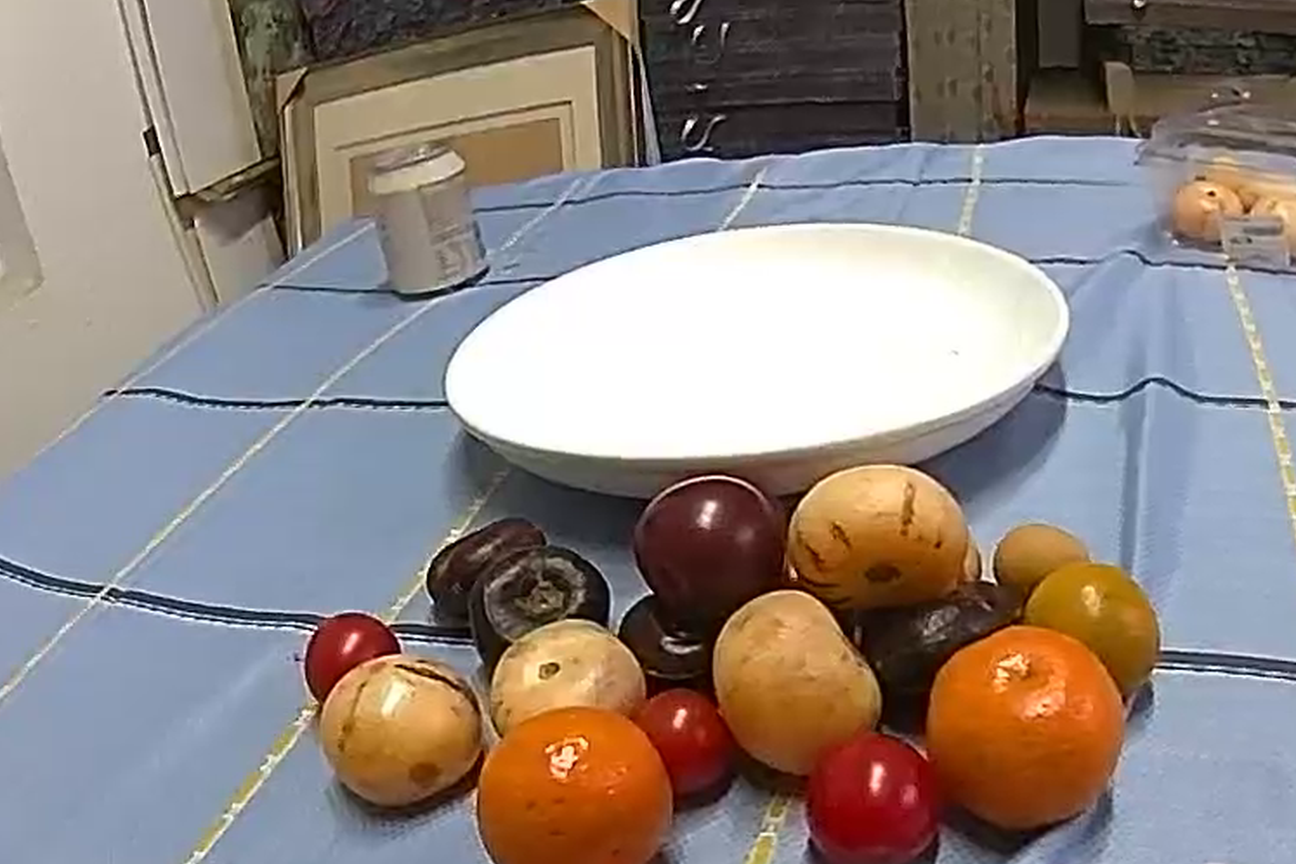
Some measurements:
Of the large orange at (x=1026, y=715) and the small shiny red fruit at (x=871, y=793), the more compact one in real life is the small shiny red fruit.
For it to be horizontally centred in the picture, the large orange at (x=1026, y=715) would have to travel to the left.
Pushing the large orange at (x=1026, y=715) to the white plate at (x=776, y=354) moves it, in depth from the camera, farther
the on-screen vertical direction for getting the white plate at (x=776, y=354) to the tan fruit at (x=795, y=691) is down
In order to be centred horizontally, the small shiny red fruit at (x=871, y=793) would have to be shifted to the left.
